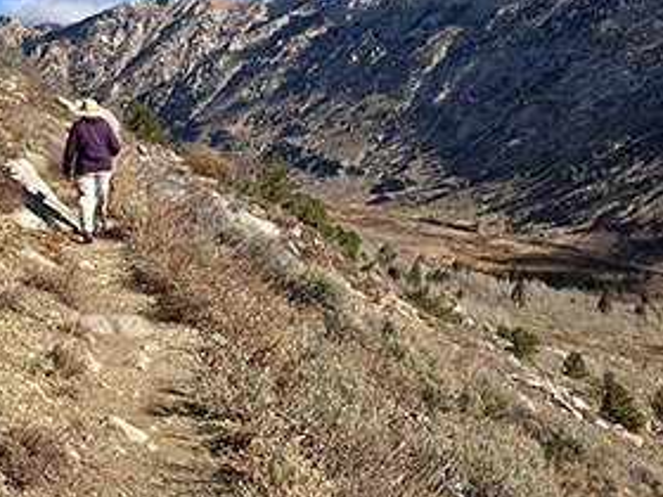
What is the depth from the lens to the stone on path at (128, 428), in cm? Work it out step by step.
Edge pixels: (107, 418), (147, 442)
Actual size across the line of sight ≈ 35.2 cm
Size in the image = sqrt((147 - 107)^2 + (442 - 418)^2) = 47 px
Focal length ≈ 760 px
Distance from the camera = focal length * actual size / size in the image = 760 * 35.2 / 47 = 569.2 cm
